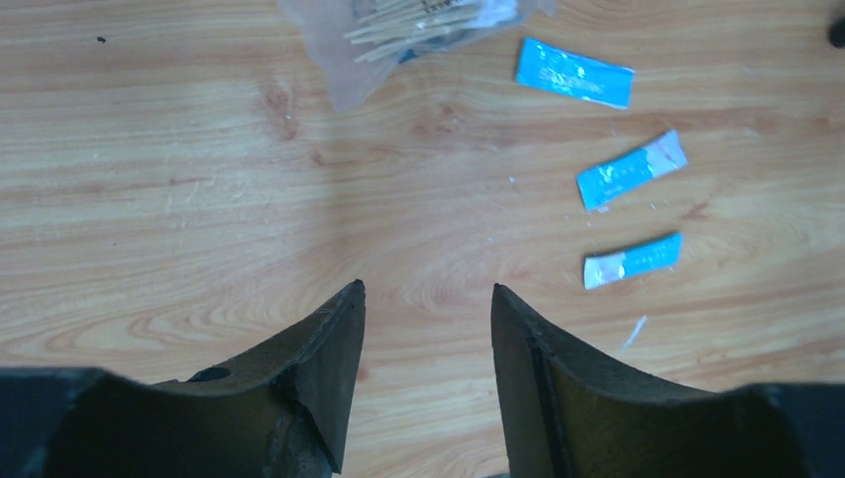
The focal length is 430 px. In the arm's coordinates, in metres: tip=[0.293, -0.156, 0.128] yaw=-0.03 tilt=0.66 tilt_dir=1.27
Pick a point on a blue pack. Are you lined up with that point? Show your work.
Blue pack: pixel (558, 72)
Going straight down, the gripper lands at: (388, 222)
Offset right in the image ≈ 0.098 m
Offset up in the image ≈ 0.087 m
Image right, in the arm's axes = (cos(yaw), sin(yaw)) = (cos(-0.03), sin(-0.03)) = (1.000, -0.030)
Image up, in the arm's axes = (-sin(yaw), cos(yaw)) = (0.030, 1.000)
Move = offset right * image right + offset up * image up = 0.098 * (1.000, -0.030) + 0.087 * (0.030, 1.000) = (0.101, 0.084) m
Goal = tip + move = (0.293, -0.156) + (0.101, 0.084) = (0.394, -0.072) m
Length of the move = sqrt(0.101^2 + 0.084^2) = 0.131 m
Lined up (within 0.02 m)? 0.131 >= 0.02, so no
